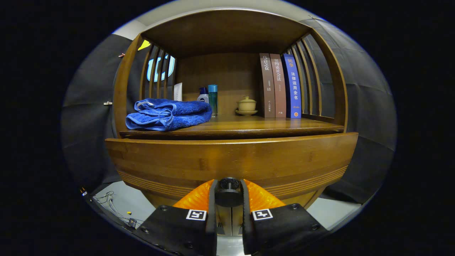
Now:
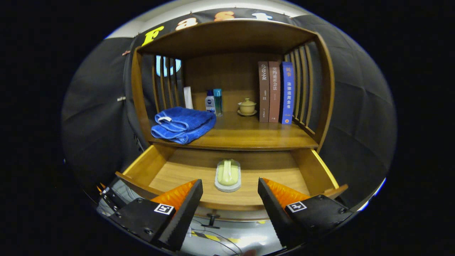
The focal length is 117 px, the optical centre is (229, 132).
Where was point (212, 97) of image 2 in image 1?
[206, 95]
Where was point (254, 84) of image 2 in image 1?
[253, 83]
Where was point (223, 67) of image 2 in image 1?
[219, 66]
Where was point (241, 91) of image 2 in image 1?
[238, 91]
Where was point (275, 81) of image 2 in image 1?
[278, 72]
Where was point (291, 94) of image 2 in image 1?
[297, 85]
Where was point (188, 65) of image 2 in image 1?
[183, 65]
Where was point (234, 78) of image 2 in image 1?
[231, 77]
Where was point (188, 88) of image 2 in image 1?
[179, 84]
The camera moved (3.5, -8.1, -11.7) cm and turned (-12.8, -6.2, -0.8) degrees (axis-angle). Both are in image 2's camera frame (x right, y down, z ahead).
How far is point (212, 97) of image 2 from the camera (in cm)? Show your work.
Match in image 1: (206, 95)
Lens distortion: too large to triangulate
Estimated depth ≈ 51.9 cm
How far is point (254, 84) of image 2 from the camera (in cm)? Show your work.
Match in image 1: (253, 83)
Lens distortion: too large to triangulate
Estimated depth ≈ 51.0 cm
